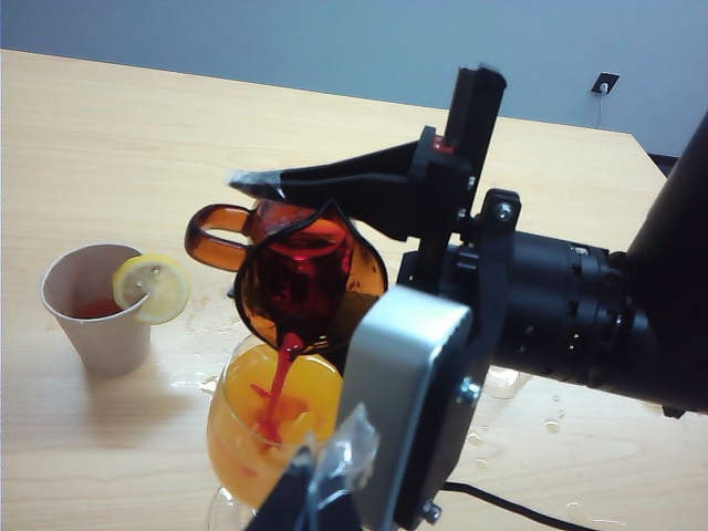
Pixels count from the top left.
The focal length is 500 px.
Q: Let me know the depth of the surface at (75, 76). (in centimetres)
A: Maybe 68.1 centimetres.
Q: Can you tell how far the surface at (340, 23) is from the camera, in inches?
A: Its depth is about 70.3 inches.
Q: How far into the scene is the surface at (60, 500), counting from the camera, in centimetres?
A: It's roughly 35.0 centimetres from the lens.
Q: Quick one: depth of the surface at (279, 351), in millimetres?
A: Its depth is about 212 millimetres.
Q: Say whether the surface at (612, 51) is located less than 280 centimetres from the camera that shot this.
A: Yes
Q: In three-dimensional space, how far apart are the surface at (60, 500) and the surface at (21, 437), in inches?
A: ~2.3 inches
